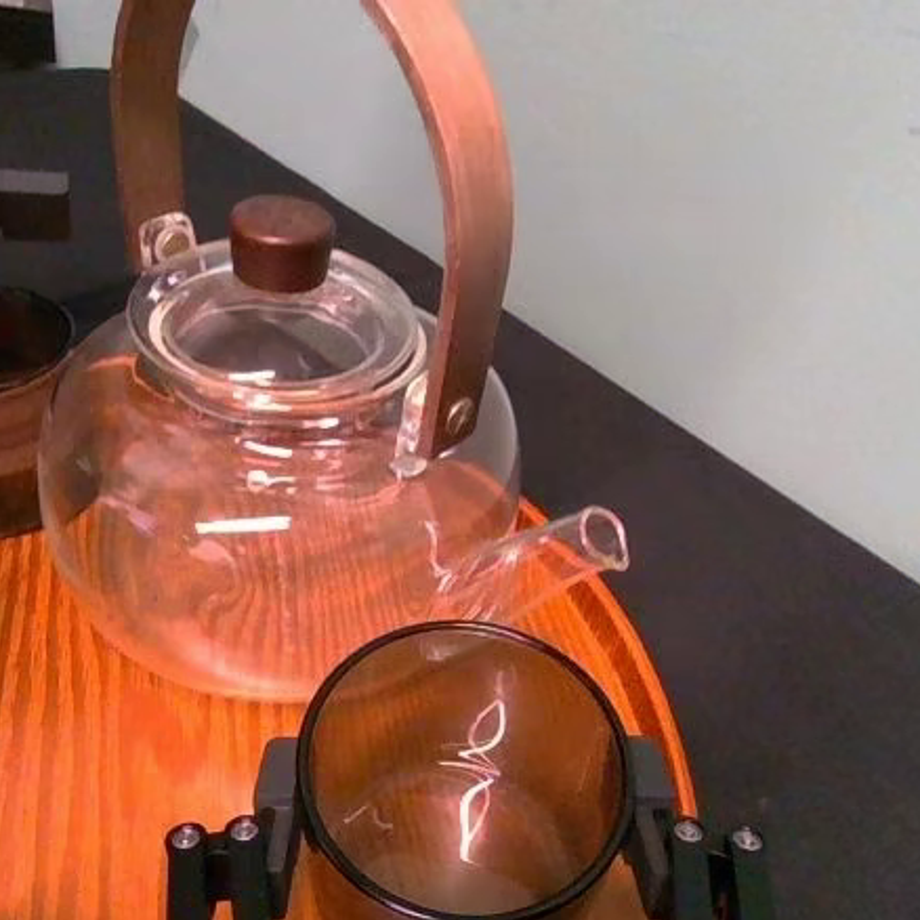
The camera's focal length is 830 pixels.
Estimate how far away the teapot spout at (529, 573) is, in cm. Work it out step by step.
Actual size ≈ 1.9 cm
Opposite edges: (512, 535), (543, 602)
Size in the image = √((543 - 512)² + (602 - 535)²) = 74 px
Distance = focal length · actual size / size in the image = 830 · 1.9 / 74 = 21.3 cm
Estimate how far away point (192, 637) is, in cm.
22.0
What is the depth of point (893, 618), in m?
0.310
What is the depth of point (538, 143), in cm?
40.8
